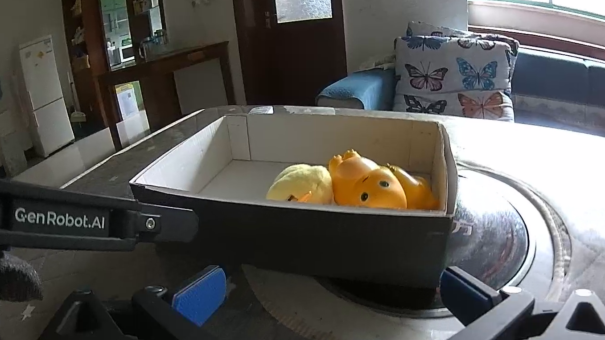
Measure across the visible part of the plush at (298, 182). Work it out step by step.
Actual size: about 5.2 cm
Endpoints: (273, 181), (332, 185)
Size in the image = sqrt((332 - 273)^2 + (185 - 181)^2) = 59 px
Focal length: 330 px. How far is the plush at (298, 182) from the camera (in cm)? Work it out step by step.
Depth = focal length * actual size / size in the image = 330 * 5.2 / 59 = 29.1 cm
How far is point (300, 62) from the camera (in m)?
2.356
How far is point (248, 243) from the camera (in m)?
0.258
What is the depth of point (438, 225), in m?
0.210
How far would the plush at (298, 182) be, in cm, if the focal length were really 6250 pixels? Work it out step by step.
Depth = focal length * actual size / size in the image = 6250 * 5.2 / 59 = 550.8 cm
